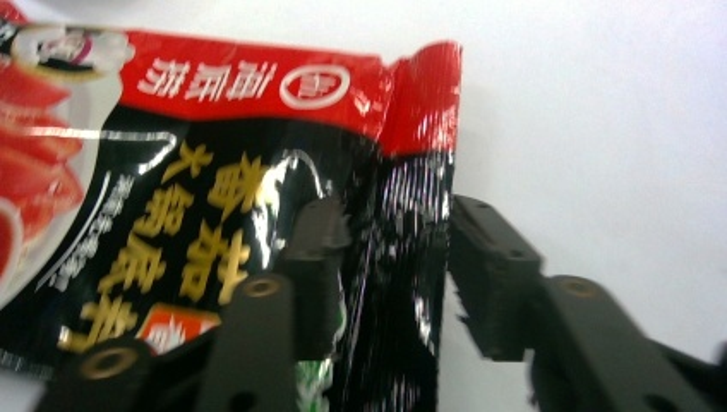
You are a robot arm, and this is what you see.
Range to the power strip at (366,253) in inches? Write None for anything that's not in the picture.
None
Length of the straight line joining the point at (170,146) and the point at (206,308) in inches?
2.8
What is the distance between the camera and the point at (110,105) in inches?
5.6
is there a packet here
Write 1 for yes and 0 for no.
1
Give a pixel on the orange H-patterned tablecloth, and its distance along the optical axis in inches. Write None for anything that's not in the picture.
None
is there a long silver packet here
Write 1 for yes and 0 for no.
0
